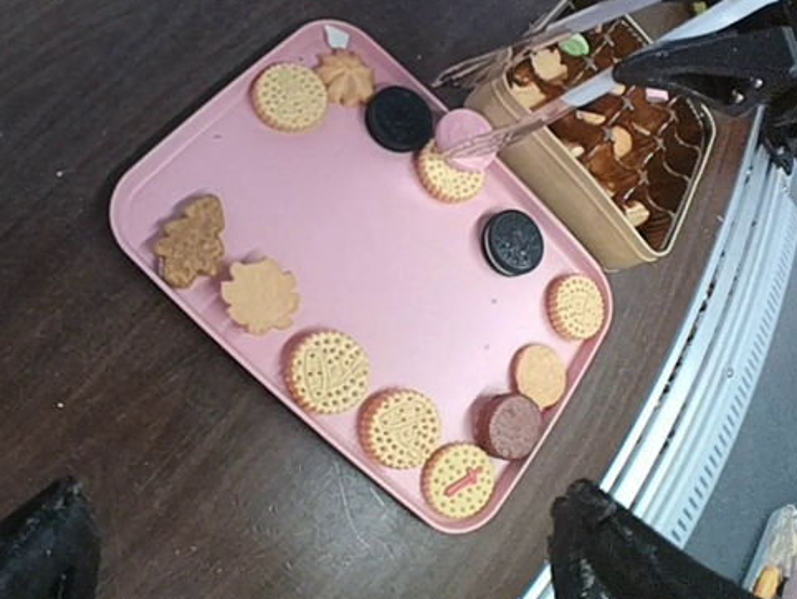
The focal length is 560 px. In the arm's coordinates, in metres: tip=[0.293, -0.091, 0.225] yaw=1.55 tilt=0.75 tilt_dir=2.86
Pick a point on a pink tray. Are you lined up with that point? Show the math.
Pink tray: pixel (391, 270)
Spot straight below the gripper: (232, 436)
Error right in the image ≈ 0.094 m
Error up in the image ≈ 0.102 m
Image right, in the arm's axes = (cos(yaw), sin(yaw)) = (cos(1.55), sin(1.55)) = (0.021, 1.000)
Image up, in the arm's axes = (-sin(yaw), cos(yaw)) = (-1.000, 0.021)
Move = error right × image right + error up × image up = 0.094 × (0.021, 1.000) + 0.102 × (-1.000, 0.021) = (-0.100, 0.096) m
Goal = tip + move = (0.293, -0.091) + (-0.100, 0.096) = (0.193, 0.005) m
Length of the move = √((-0.100)² + 0.096²) = 0.139 m
Lined up (within 0.02 m)? 0.139 ≥ 0.02, so no
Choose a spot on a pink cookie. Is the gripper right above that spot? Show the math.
Pink cookie: pixel (460, 123)
Spot straight below the gripper: (232, 436)
Error right in the image ≈ 0.141 m
Error up in the image ≈ 0.202 m
Image right, in the arm's axes = (cos(yaw), sin(yaw)) = (cos(1.55), sin(1.55)) = (0.021, 1.000)
Image up, in the arm's axes = (-sin(yaw), cos(yaw)) = (-1.000, 0.021)
Move = error right × image right + error up × image up = 0.141 × (0.021, 1.000) + 0.202 × (-1.000, 0.021) = (-0.199, 0.145) m
Goal = tip + move = (0.293, -0.091) + (-0.199, 0.145) = (0.094, 0.054) m
Length of the move = √((-0.199)² + 0.145²) = 0.246 m
Lined up (within 0.02 m)? 0.246 ≥ 0.02, so no
